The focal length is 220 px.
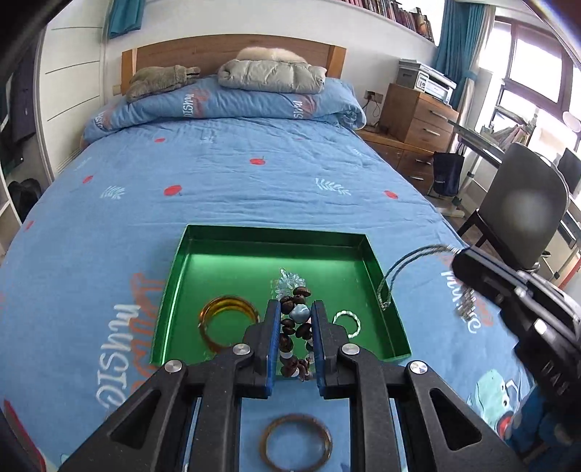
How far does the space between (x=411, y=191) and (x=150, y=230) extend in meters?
0.73

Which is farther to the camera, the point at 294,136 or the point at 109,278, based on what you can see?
the point at 294,136

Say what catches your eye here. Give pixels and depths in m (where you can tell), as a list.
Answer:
- brown bangle (296, 445)
- brown beaded bracelet (296, 327)
- chair (523, 207)
- green tray (174, 291): 0.264 m
- chain (396, 272)
- small silver ring (347, 321)

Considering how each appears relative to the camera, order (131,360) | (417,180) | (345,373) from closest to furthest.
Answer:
1. (345,373)
2. (131,360)
3. (417,180)

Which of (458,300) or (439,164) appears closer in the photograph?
(458,300)

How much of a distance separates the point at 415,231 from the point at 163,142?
2.821 feet

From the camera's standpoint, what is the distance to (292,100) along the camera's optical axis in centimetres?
94.3

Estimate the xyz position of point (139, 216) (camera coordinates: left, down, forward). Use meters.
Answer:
(0.311, -0.062, 0.366)

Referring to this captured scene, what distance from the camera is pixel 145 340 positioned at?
0.706 feet

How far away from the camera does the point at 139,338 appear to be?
0.702 ft

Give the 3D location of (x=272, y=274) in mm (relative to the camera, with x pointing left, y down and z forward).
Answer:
(33, 39, 324)

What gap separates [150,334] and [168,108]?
1.06 meters

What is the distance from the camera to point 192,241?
33.6 cm

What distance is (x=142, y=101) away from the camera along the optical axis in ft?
2.40

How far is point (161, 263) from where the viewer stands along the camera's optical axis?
0.988ft

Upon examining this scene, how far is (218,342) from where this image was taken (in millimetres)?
236

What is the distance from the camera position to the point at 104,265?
0.27 metres

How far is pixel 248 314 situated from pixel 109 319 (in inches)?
8.08
